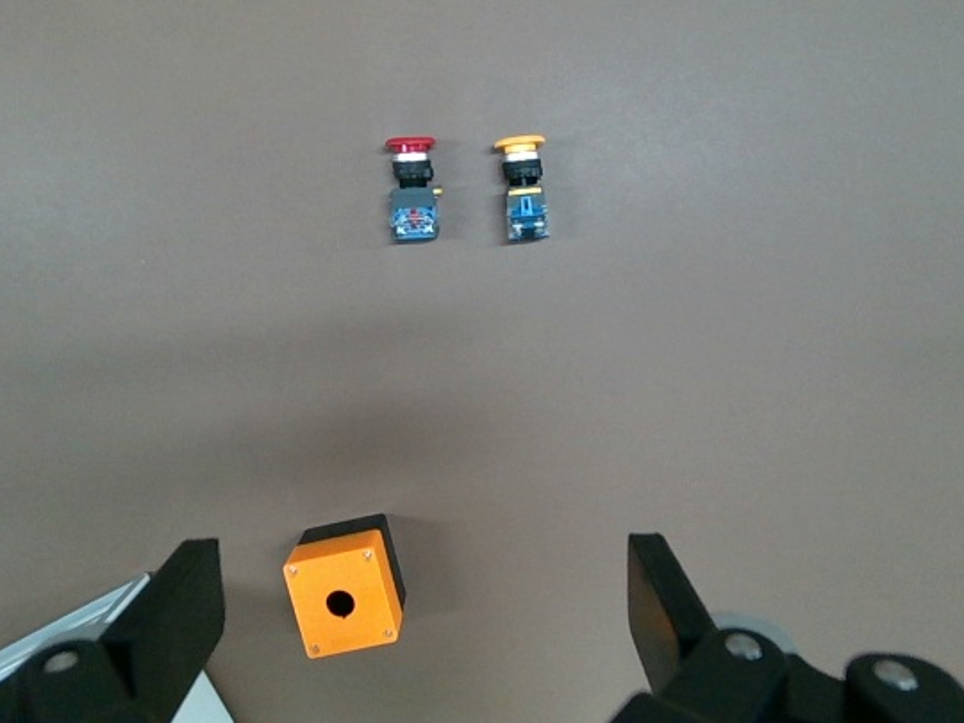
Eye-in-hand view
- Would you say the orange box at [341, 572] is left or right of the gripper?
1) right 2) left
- 2
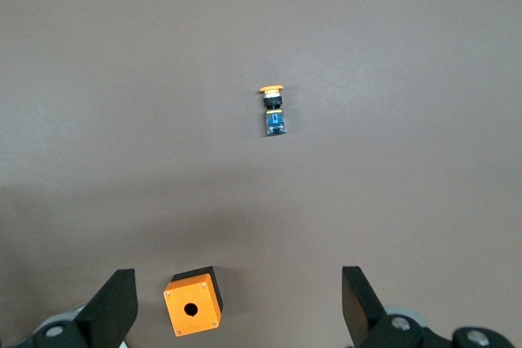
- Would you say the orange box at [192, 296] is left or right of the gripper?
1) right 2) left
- 2
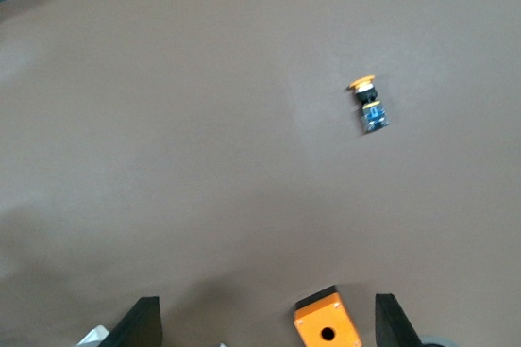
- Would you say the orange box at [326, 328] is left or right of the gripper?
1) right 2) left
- 1
